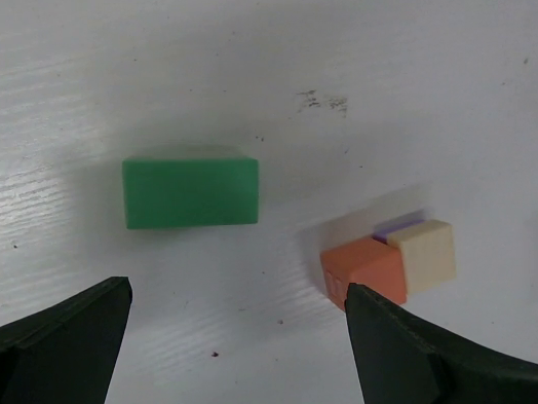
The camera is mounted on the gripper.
Which way does the orange block seen at (364, 261) slide in the picture if it's pulled toward the green block seen at (167, 192), left or right? Return JSON.
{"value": "left"}
Which half of a mirrored copy of this photo contains the orange block seen at (364, 261), right or left? Return JSON.
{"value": "left"}
If the purple block seen at (380, 235) is handed over to where the green block seen at (167, 192) sits, which way does it travel in the image, left or right? Return JSON.
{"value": "left"}
With the picture turned half a revolution, where would the gripper lie relative to the purple block seen at (380, 235), left or right? Return JSON.
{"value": "right"}
If the photo were a map with north at the top, would the green block seen at (167, 192) be south of the orange block seen at (364, 261)? Return JSON.
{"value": "no"}
